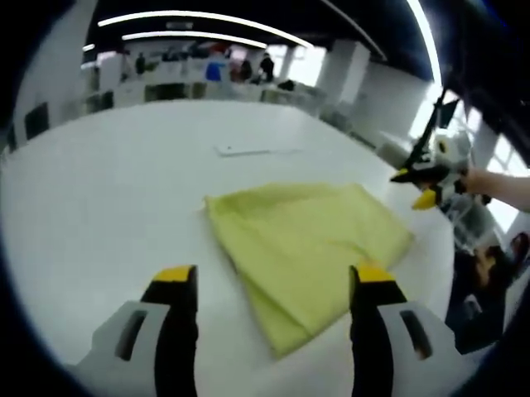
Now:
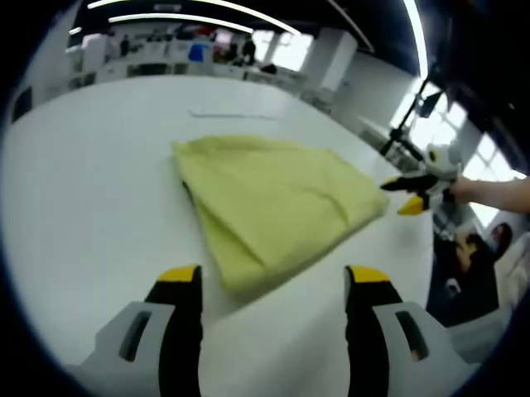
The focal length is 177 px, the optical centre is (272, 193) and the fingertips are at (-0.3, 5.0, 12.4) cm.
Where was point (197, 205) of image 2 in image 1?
[240, 275]
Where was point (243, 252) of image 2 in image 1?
[286, 320]
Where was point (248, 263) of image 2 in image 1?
[289, 329]
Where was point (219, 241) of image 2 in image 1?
[265, 311]
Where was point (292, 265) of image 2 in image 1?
[327, 322]
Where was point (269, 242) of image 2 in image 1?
[307, 308]
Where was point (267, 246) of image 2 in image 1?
[305, 309]
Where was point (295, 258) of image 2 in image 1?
[329, 315]
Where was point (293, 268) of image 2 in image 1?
[327, 323]
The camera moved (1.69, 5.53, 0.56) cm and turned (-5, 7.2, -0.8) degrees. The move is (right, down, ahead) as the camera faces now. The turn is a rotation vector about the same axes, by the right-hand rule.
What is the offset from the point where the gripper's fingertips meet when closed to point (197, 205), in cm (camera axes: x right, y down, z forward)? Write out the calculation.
Same point in image 1: (240, 275)
Lens distortion: too large to triangulate
Depth by eye ~ 15.7 cm
Right of the camera ~ -7.1 cm
Down from the camera ~ 1.1 cm
Offset = (right, down, depth) - fingertips = (-7.1, 1.1, 15.7) - (-0.3, 5.0, 12.4) = (-6.8, -3.9, 3.3) cm
Is that point where the fingertips would close? no
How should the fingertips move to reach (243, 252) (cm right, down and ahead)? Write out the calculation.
Same point in image 1: (286, 320)
Lens distortion: too large to triangulate
Depth by eye ~ 13.4 cm
Right of the camera ~ -2.3 cm
Down from the camera ~ 4.7 cm
Offset = (right, down, depth) - fingertips = (-2.3, 4.7, 13.4) - (-0.3, 5.0, 12.4) = (-2.0, -0.3, 1.0) cm
Is that point where the fingertips would close? maybe
